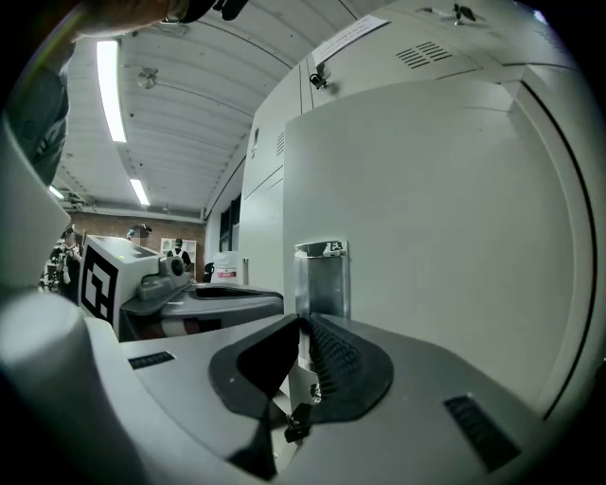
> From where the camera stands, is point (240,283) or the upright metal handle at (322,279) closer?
The upright metal handle at (322,279)
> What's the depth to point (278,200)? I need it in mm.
Around 259 millimeters
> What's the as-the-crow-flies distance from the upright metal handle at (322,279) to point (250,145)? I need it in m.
Around 0.534 meters
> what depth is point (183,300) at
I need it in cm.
Around 9.4 centimeters
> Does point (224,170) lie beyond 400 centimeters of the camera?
No
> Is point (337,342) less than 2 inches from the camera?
No
